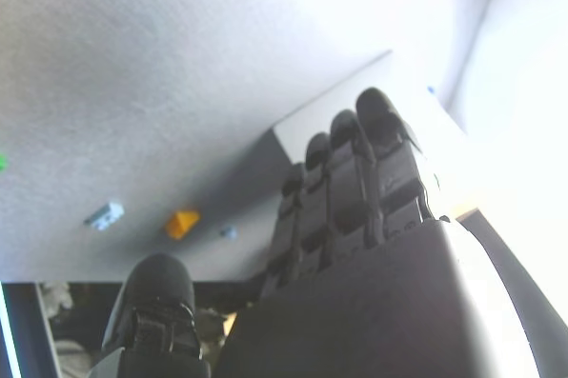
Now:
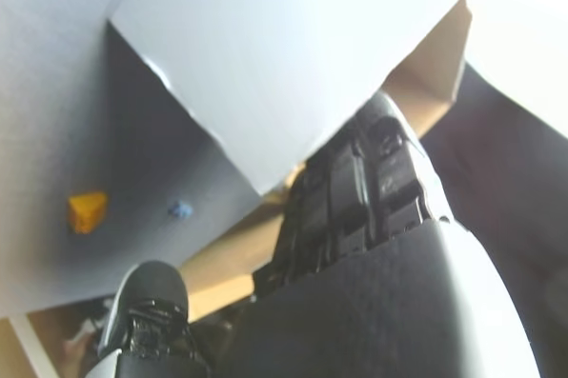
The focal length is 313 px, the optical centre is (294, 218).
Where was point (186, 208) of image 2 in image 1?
[233, 233]
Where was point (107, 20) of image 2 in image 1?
[270, 128]
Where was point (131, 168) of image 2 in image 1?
[222, 201]
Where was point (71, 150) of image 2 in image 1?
[201, 186]
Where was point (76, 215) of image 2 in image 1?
[179, 226]
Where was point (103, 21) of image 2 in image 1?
[268, 128]
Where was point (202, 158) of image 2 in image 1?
[264, 203]
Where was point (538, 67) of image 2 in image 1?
[511, 211]
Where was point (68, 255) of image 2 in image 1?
[145, 248]
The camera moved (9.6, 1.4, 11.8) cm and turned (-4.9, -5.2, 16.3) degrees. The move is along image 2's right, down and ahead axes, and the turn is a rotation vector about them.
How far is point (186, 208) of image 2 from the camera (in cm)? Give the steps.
Match in image 1: (233, 233)
Lens distortion: small
With the camera's turn undone = (233, 233) rotated by (4.9, 5.2, -16.3) degrees = (265, 219)
Shift in x = 265 − 186 = 79 px
Pixels from centre = 265 − 294 = -29 px
Depth = (focal length × move right − pixels from centre × move ahead) ÷ shift = (313 × 9.6 − (-29) × 11.8) ÷ 79 = (3004.8 − (-342.2)) ÷ 79 = 3347 ÷ 79 = 42.4 cm
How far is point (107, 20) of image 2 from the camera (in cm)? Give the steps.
Match in image 1: (270, 128)
Lens distortion: small
With the camera's turn undone = (270, 128) rotated by (4.9, 5.2, -16.3) degrees = (269, 106)
Shift in x = 269 − 107 = 162 px
Pixels from centre = 269 − 294 = -25 px
Depth = (focal length × move right − pixels from centre × move ahead) ÷ shift = (313 × 9.6 − (-25) × 11.8) ÷ 162 = (3004.8 − (-295)) ÷ 162 = 3299.8 ÷ 162 = 20.4 cm
